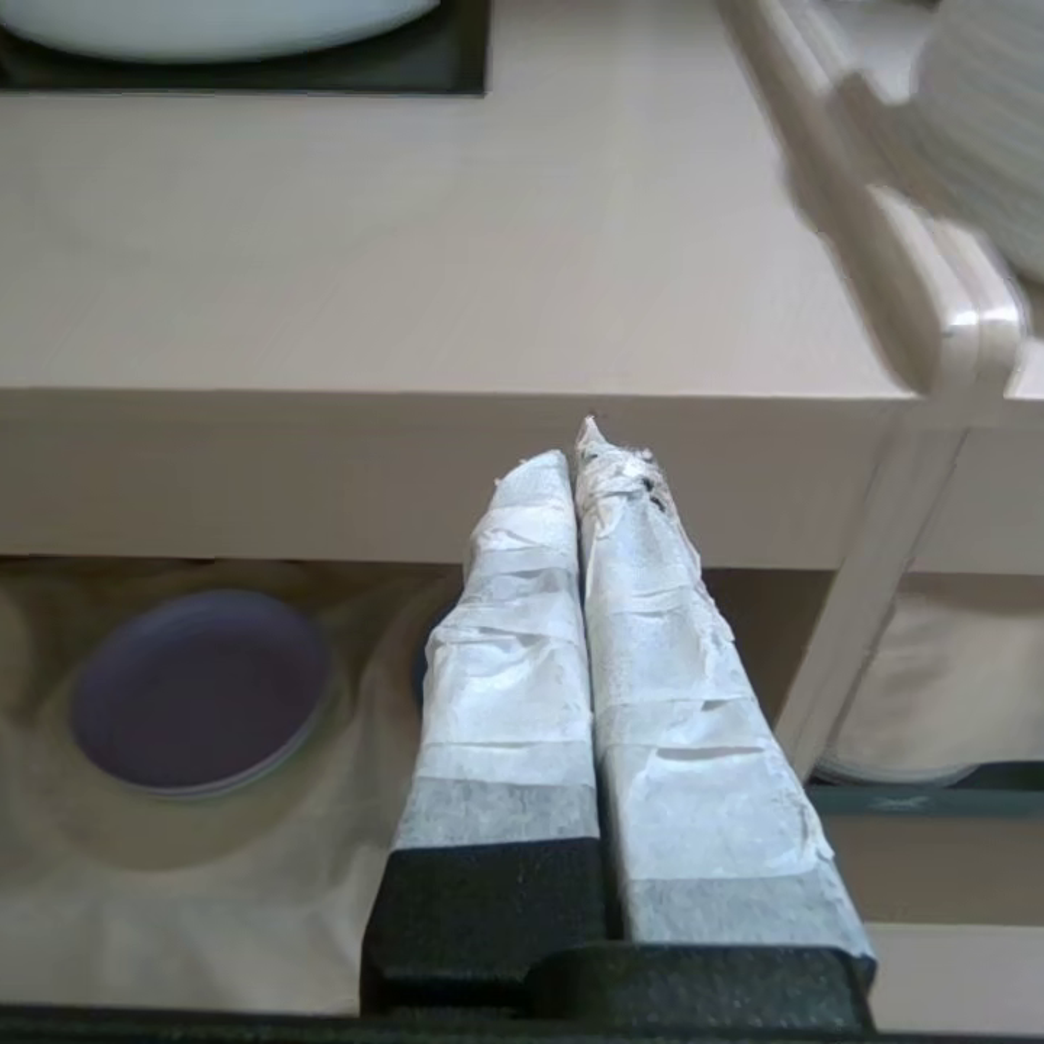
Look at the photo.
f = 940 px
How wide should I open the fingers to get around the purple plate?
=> 19.1 centimeters
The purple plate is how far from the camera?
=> 73.7 centimeters
